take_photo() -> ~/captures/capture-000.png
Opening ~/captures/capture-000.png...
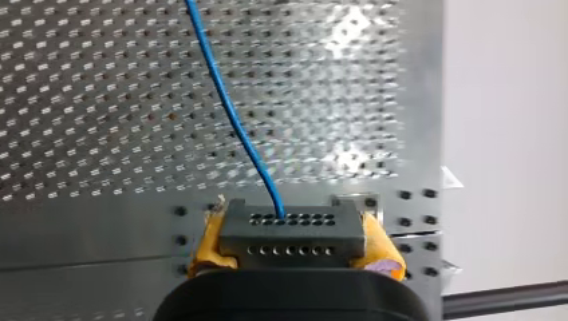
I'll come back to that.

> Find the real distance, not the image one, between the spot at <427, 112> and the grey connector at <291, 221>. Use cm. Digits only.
36.9
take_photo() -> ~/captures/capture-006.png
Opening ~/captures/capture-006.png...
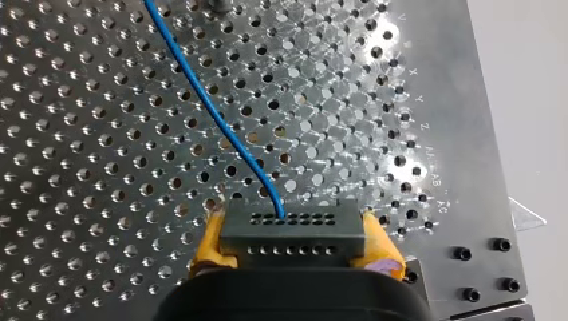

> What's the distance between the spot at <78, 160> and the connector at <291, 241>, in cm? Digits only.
22.9
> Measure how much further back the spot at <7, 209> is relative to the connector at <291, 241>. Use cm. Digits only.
17.3
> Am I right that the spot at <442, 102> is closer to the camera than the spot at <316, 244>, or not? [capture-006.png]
No.
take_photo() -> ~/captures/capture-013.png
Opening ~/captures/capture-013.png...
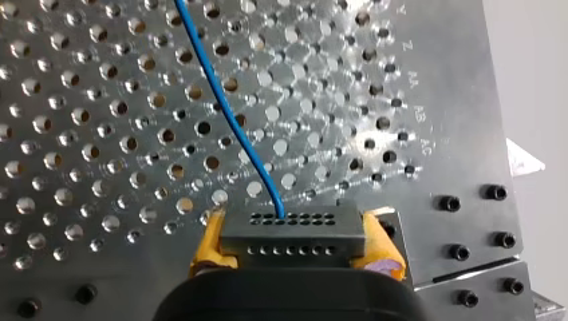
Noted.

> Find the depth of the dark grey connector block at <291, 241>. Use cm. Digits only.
11.1
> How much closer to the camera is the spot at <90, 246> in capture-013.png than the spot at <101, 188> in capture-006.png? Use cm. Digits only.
6.6
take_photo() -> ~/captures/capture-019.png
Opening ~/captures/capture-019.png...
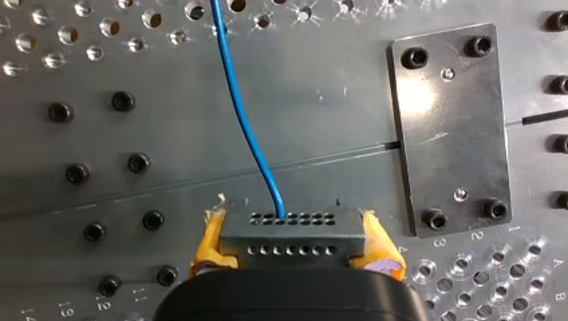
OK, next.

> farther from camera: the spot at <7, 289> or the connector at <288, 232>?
spot at <7, 289>
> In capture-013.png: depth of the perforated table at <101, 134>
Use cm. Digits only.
21.7
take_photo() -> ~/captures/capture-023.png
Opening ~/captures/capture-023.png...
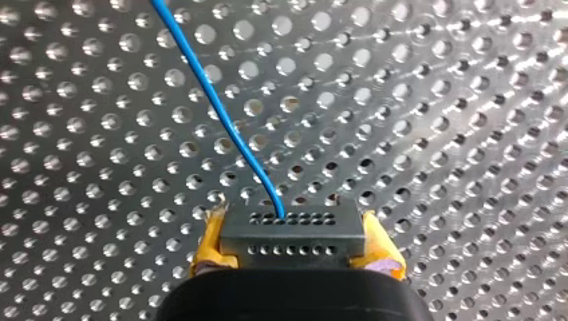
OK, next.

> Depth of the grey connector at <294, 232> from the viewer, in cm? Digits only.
11.6
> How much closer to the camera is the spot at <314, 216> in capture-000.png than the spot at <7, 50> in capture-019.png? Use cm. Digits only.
7.0
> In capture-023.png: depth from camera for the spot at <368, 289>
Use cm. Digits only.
8.0
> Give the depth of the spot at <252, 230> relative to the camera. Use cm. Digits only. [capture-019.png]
11.3
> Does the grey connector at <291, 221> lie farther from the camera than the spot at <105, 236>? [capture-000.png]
No.
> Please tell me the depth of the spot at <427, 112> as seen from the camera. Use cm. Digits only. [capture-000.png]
44.2
